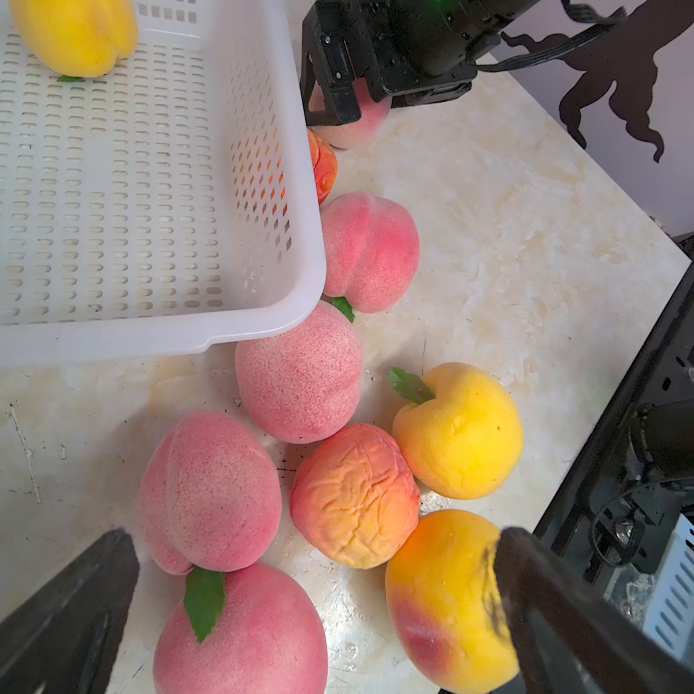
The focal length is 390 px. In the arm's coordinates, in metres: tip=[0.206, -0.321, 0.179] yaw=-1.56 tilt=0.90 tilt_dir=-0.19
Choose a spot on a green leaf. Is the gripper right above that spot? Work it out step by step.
Green leaf: at (204, 598)
Going straight down, the gripper lands at: (258, 532)
Offset right in the picture ~ -0.023 m
Offset up in the picture ~ -0.026 m
Picture right, in the arm's axes = (cos(yaw), sin(yaw)) = (cos(-1.56), sin(-1.56)) = (0.011, -1.000)
Picture up, in the arm's axes = (-sin(yaw), cos(yaw)) = (1.000, 0.011)
Move = offset right * picture right + offset up * picture up = -0.023 * (0.011, -1.000) + (-0.026) * (1.000, 0.011) = (-0.026, 0.023) m
Goal = tip + move = (0.206, -0.321) + (-0.026, 0.023) = (0.180, -0.298) m
Length of the move = sqrt((-0.026)**2 + 0.023**2) = 0.035 m
Lined up (within 0.02 m)? 0.035 >= 0.02, so no
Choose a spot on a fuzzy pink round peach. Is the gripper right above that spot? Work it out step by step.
Fuzzy pink round peach: at (301, 367)
Going straight down, the gripper lands at: (258, 532)
Offset right in the picture ~ 0.017 m
Offset up in the picture ~ 0.074 m
Picture right, in the arm's axes = (cos(yaw), sin(yaw)) = (cos(-1.56), sin(-1.56)) = (0.011, -1.000)
Picture up, in the arm's axes = (-sin(yaw), cos(yaw)) = (1.000, 0.011)
Move = offset right * picture right + offset up * picture up = 0.017 * (0.011, -1.000) + 0.074 * (1.000, 0.011) = (0.074, -0.016) m
Goal = tip + move = (0.206, -0.321) + (0.074, -0.016) = (0.280, -0.337) m
Length of the move = sqrt(0.074**2 + (-0.016)**2) = 0.076 m
Lined up (within 0.02 m)? 0.076 >= 0.02, so no
